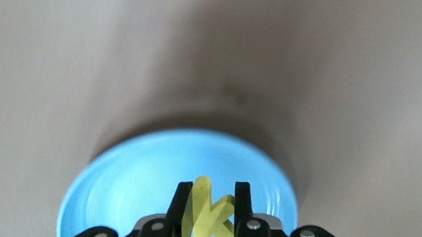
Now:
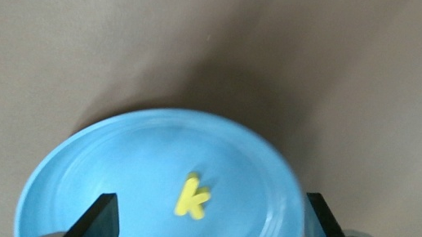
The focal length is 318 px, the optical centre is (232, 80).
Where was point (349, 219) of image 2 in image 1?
[340, 197]
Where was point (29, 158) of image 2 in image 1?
[59, 186]
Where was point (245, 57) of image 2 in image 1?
[223, 77]
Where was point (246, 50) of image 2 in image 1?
[223, 71]
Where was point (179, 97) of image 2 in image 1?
[173, 119]
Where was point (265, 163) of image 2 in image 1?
[255, 163]
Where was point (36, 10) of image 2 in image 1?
[42, 67]
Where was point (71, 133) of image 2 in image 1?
[89, 161]
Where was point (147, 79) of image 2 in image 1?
[143, 108]
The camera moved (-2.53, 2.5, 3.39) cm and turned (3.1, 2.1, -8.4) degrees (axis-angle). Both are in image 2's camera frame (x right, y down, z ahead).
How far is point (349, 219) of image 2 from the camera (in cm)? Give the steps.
Same point in image 1: (340, 197)
Lens distortion: small
With the camera's turn undone = (340, 197) rotated by (-3.1, -2.1, 8.4) degrees = (310, 230)
Parallax in x = 310 − 349 = -39 px
Pixels from centre = 310 − 232 = 78 px
Depth = (focal length × move right − pixels from centre × move ahead) ÷ parallax = (318 × (-2.53) − 78 × 3.39) ÷ (-39) = (-804.54 − 264.42) ÷ (-39) = -1068.96 ÷ (-39) = 27.4 cm
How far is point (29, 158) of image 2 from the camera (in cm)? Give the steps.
Same point in image 1: (59, 186)
Lens distortion: small
With the camera's turn undone = (59, 186) rotated by (-3.1, -2.1, 8.4) degrees = (25, 179)
Parallax in y = 179 − 158 = 21 px
Pixels from centre = 179 − 80 = 99 px
Depth = (focal length × move down − pixels from centre × move ahead) ÷ parallax = (318 × 2.5 − 99 × 3.39) ÷ 21 = (795 − 335.61) ÷ 21 = 459.39 ÷ 21 = 21.9 cm
